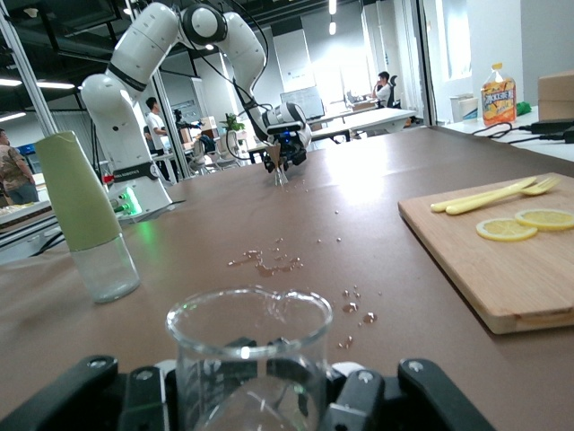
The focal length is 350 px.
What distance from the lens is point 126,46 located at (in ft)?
3.001

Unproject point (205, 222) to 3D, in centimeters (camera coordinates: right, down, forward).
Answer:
(-19.3, 1.2, 80.4)

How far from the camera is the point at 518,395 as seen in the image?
21.2cm

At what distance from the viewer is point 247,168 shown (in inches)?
61.08

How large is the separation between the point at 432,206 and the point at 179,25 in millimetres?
858

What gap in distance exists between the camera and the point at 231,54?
3.348 feet

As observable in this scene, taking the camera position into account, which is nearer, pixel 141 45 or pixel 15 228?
pixel 141 45

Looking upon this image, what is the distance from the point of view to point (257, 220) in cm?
71.5

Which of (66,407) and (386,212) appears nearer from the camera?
(66,407)

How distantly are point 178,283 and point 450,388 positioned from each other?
0.455 m

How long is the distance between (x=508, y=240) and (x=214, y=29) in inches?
35.39

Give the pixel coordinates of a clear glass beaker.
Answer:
[247,350]

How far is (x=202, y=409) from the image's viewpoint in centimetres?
8.9

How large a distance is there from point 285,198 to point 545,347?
64.3cm

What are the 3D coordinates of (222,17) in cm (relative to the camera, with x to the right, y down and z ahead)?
(-18.3, -54.8, 94.7)

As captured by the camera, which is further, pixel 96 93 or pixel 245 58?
pixel 245 58

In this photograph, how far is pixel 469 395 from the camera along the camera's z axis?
22.0 centimetres

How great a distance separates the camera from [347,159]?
3.890ft
